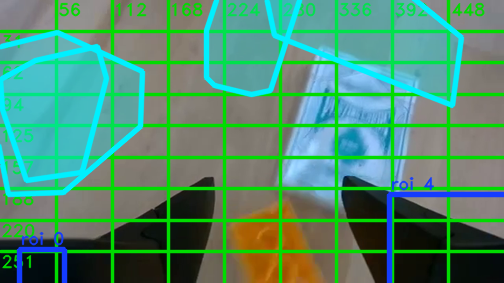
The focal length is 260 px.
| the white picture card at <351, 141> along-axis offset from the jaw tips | 0.04 m |
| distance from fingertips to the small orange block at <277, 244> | 0.03 m |
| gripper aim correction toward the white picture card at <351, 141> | 0.04 m to the right; 0.01 m up |
